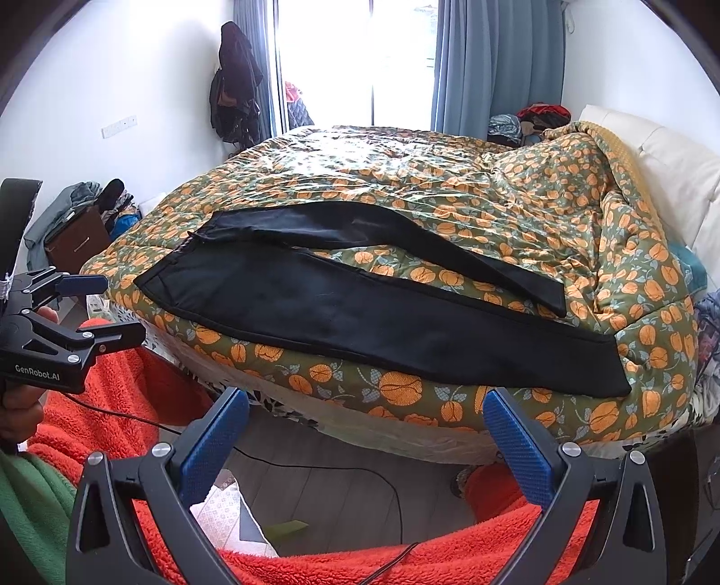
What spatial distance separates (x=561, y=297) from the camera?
0.413 metres

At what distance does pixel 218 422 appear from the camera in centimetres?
9.1

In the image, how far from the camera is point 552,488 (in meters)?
0.056

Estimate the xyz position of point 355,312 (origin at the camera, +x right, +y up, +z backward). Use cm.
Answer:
(-1.2, -0.6, -39.6)

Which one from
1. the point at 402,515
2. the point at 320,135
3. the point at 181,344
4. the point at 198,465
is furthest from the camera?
the point at 320,135

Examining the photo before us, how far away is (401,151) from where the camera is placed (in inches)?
46.69

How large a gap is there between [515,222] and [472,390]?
56.2 centimetres

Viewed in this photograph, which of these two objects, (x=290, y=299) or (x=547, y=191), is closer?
(x=290, y=299)

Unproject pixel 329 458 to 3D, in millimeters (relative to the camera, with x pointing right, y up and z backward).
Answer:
(-94, -411, -667)

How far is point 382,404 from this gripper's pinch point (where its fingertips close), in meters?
0.240

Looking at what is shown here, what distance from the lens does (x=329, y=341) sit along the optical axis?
0.364m

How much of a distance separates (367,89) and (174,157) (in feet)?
6.962

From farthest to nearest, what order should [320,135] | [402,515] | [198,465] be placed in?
[320,135] > [402,515] > [198,465]

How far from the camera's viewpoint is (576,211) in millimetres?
699

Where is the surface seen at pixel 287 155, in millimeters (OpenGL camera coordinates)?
(-381, 758, -1186)

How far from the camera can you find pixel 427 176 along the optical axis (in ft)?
3.067

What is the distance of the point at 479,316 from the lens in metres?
0.386

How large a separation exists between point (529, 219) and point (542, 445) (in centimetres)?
81.0

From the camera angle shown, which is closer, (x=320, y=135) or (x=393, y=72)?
(x=320, y=135)

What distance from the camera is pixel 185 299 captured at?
423mm

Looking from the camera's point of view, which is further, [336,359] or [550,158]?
[550,158]

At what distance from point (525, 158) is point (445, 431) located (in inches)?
46.96

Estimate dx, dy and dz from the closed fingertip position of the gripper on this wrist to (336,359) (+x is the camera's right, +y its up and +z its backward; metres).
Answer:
(-0.038, -0.033, -0.236)

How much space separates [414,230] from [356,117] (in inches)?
118.39

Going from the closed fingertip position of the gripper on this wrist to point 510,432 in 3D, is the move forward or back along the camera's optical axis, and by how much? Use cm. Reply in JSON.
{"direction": "back", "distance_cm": 3.9}

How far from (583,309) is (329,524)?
2.516 feet

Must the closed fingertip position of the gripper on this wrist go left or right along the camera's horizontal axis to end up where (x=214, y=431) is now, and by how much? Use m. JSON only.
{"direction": "left", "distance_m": 0.058}
